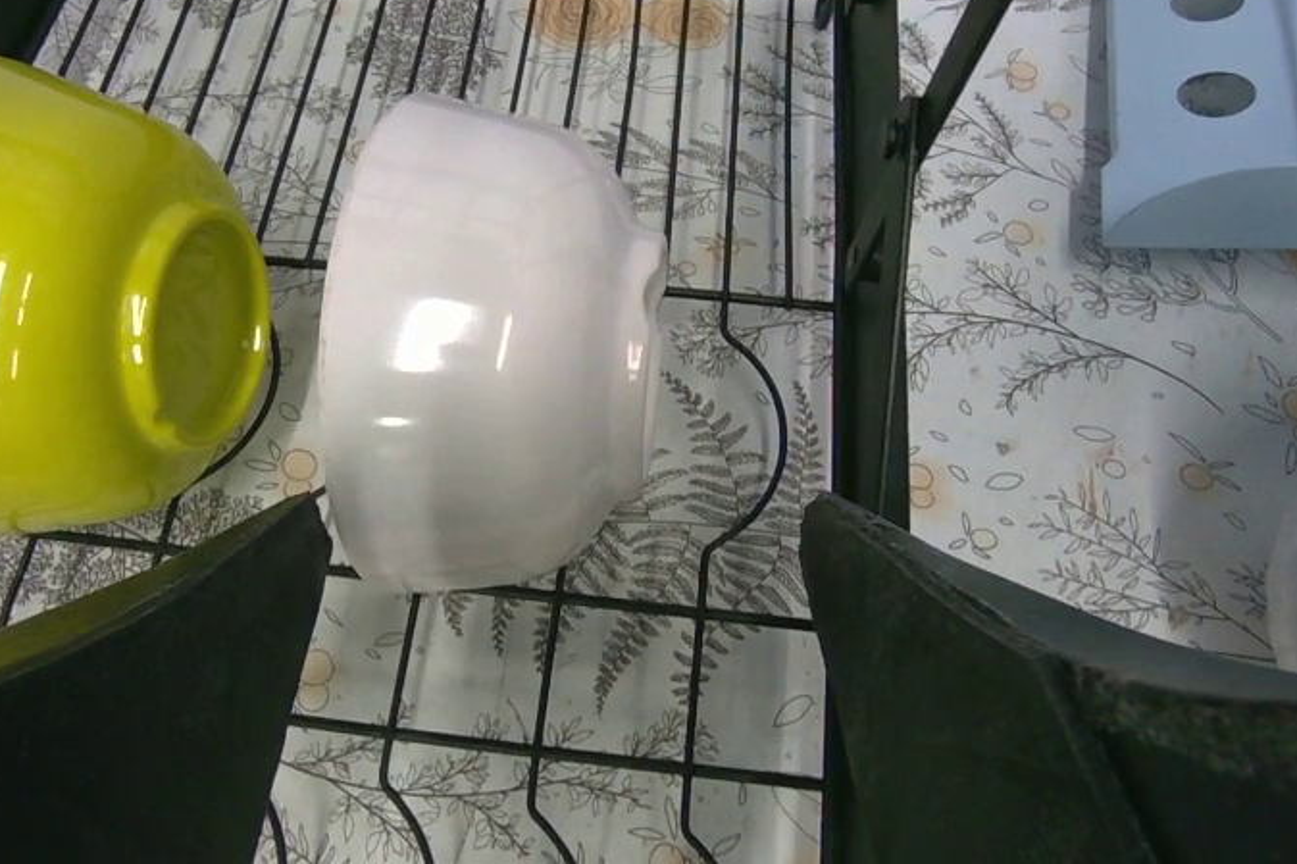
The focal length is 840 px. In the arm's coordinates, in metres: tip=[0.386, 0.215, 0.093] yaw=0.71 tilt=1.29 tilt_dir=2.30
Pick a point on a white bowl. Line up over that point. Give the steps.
White bowl: pixel (497, 262)
Spot straight below the gripper: (563, 528)
Error right in the image ≈ -0.008 m
Error up in the image ≈ 0.036 m
Image right, in the arm's axes = (cos(yaw), sin(yaw)) = (cos(0.71), sin(0.71)) = (0.758, 0.652)
Image up, in the arm's axes = (-sin(yaw), cos(yaw)) = (-0.652, 0.758)
Move = error right * image right + error up * image up = -0.008 * (0.758, 0.652) + 0.036 * (-0.652, 0.758) = (-0.030, 0.022) m
Goal = tip + move = (0.386, 0.215) + (-0.030, 0.022) = (0.356, 0.237) m
Distance to move = sqrt((-0.030)^2 + 0.022^2) = 0.037 m
Lined up already (within 0.02 m)? 0.037 >= 0.02, so no
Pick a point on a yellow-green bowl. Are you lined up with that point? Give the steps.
Yellow-green bowl: pixel (20, 278)
Spot straight below the gripper: (563, 528)
Error right in the image ≈ -0.099 m
Error up in the image ≈ 0.040 m
Image right, in the arm's axes = (cos(yaw), sin(yaw)) = (cos(0.71), sin(0.71)) = (0.758, 0.652)
Image up, in the arm's axes = (-sin(yaw), cos(yaw)) = (-0.652, 0.758)
Move = error right * image right + error up * image up = -0.099 * (0.758, 0.652) + 0.040 * (-0.652, 0.758) = (-0.101, -0.034) m
Goal = tip + move = (0.386, 0.215) + (-0.101, -0.034) = (0.285, 0.181) m
Distance to move = sqrt((-0.101)^2 + (-0.034)^2) = 0.107 m
Lined up (within 0.02 m)? 0.107 >= 0.02, so no
